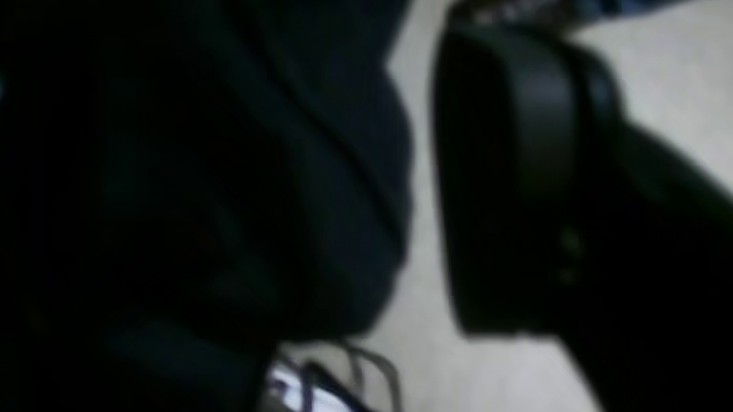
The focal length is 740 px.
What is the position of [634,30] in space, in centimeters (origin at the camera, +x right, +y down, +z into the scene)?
(40.1, -26.7, 114.0)

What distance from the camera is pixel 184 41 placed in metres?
0.140

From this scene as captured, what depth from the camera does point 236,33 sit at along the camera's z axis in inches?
5.65

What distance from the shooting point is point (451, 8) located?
1.093 m

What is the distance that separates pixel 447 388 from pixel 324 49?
3.156ft

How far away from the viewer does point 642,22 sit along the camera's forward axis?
45.07 inches

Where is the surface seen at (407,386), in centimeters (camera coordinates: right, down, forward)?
(5.1, 24.4, 103.8)

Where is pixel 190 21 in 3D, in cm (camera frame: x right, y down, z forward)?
(-3.5, -3.7, 14.1)

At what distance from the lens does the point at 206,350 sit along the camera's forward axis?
0.148 metres

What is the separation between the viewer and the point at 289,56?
0.483ft

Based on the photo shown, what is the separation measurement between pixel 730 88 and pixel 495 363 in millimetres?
583

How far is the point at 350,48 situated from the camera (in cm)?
15.6

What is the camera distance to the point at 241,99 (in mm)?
143

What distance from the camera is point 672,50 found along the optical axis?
1169 millimetres

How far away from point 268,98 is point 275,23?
0.016 m
